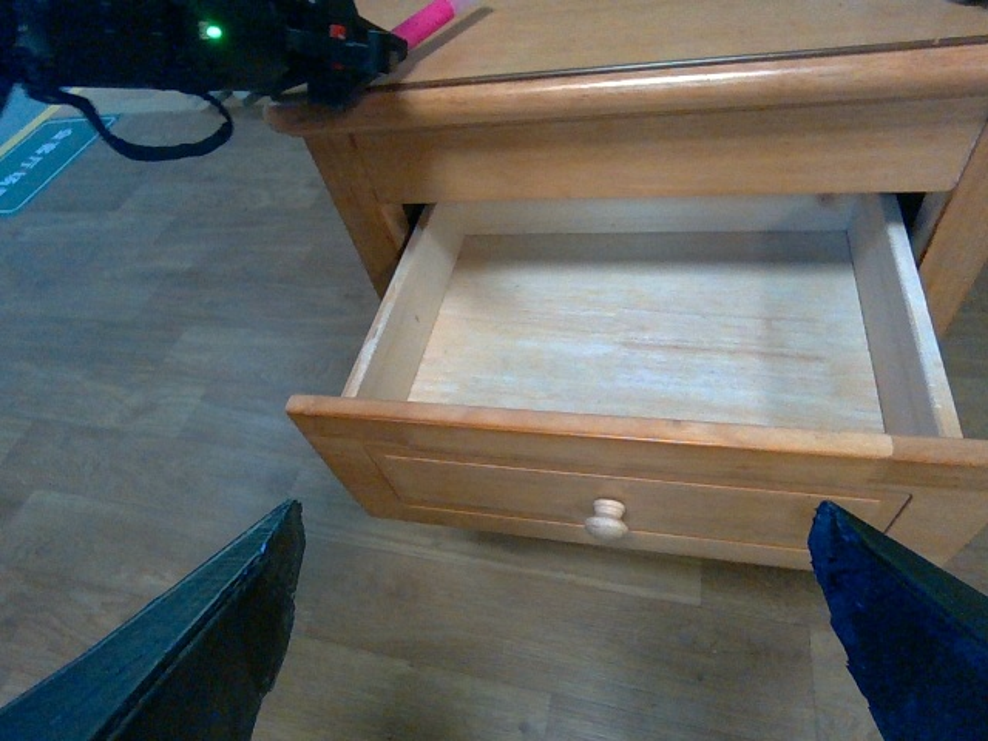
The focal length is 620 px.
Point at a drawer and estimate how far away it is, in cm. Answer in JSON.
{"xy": [667, 374], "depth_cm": 45.0}
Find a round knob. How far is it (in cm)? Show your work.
Position in the image: (605, 525)
Edge pixels: (606, 499), (606, 539)
Apparent size = 539 − 499 = 40 px
Physical size ≈ 2.3 cm
Depth = focal length × physical size ÷ apparent size = 620 × 2.3 ÷ 40 = 35.6 cm
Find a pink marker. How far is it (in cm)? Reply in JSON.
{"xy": [412, 23], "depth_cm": 40.7}
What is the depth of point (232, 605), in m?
0.08
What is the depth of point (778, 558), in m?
0.38
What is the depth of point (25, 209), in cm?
146.1
